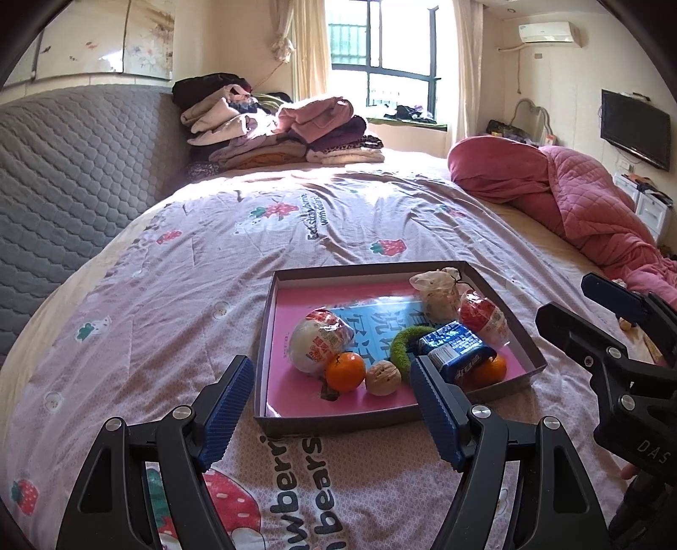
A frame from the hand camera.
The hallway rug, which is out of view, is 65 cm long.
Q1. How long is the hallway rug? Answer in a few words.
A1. 65 cm

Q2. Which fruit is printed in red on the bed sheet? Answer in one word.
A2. Strawberry

Q3. How far away does the walnut @ (383,378) sit from the point where this was shot?
A3. 22.0 cm.

Q4. What is the depth value of the blue snack packet @ (455,349)?
A4. 21.8 cm.

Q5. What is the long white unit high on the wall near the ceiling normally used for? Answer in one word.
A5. Cooling

Q6. Tell me which of the tied plastic bag @ (436,290) and the shallow brown tray @ (334,423) is more distant from the lens.
A6. The tied plastic bag.

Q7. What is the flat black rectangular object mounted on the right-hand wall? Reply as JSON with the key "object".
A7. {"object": "television"}

